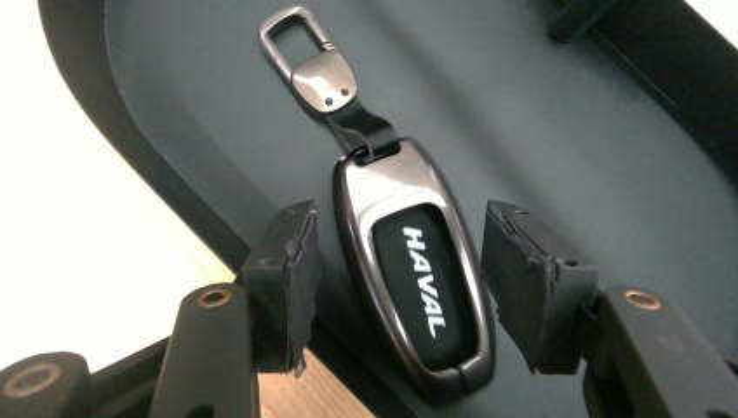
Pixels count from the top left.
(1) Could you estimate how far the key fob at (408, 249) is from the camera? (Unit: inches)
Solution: About 4.2 in
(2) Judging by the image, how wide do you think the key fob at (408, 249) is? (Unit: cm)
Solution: About 3.3 cm
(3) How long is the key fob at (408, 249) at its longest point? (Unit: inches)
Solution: About 2.7 in
